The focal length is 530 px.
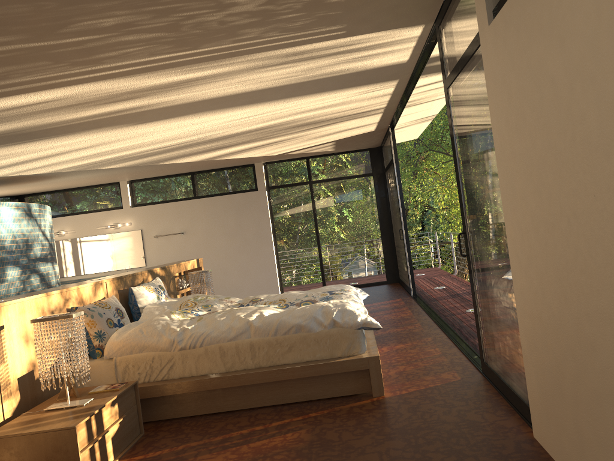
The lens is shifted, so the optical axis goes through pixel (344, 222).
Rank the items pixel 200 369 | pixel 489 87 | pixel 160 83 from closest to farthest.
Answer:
pixel 489 87 → pixel 160 83 → pixel 200 369

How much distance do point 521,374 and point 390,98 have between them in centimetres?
374

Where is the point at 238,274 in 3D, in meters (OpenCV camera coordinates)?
(-1.89, 0.92, 9.53)

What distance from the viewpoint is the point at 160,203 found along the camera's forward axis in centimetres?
961

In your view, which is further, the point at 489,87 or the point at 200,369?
the point at 200,369

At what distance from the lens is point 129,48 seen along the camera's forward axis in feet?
8.90

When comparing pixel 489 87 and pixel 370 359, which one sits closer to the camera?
pixel 489 87

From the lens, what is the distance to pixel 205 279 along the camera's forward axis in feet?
19.7

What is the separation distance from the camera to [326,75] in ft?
13.9

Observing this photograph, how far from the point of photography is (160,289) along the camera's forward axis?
4.90 m

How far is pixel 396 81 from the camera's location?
5107 mm

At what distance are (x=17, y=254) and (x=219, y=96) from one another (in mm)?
2296

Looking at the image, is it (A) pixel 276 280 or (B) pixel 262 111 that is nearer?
(B) pixel 262 111

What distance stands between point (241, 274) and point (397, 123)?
13.0 feet

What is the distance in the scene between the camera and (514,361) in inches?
113

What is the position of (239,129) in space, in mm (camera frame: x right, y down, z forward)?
(-1017, -906, 5159)

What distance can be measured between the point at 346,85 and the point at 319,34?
142 centimetres

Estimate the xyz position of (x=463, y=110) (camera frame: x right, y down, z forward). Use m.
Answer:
(0.74, -0.69, 3.26)

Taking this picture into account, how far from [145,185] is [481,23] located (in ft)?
27.1

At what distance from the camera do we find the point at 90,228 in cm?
954

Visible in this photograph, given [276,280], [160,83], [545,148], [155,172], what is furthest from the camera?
[276,280]

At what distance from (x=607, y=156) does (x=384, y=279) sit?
26.8 feet

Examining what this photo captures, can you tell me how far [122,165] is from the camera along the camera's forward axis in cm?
523
